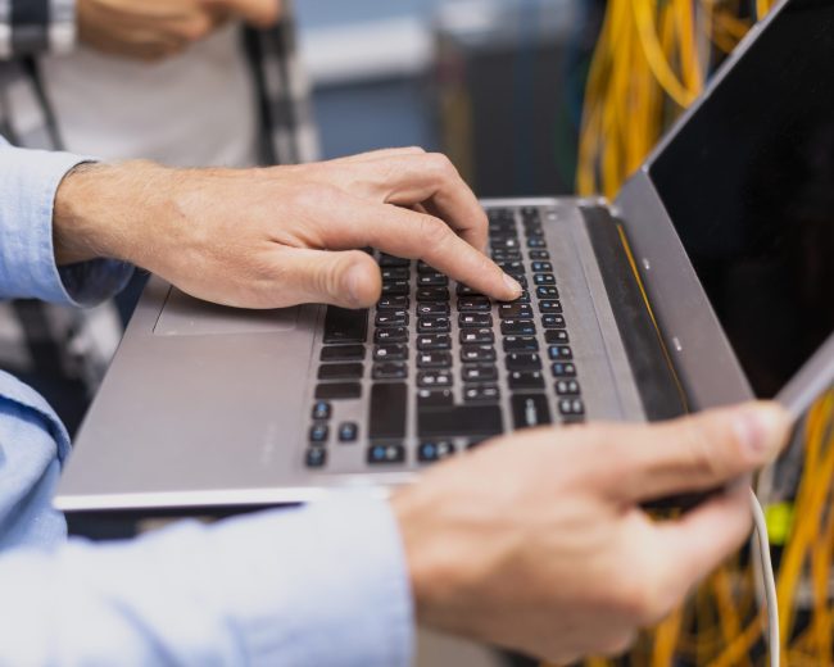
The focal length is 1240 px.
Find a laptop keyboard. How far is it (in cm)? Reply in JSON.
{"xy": [448, 358], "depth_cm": 56.3}
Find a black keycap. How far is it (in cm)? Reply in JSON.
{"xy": [459, 421], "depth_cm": 52.4}
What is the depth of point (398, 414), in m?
0.527
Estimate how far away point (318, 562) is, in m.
0.461
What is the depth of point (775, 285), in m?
0.542
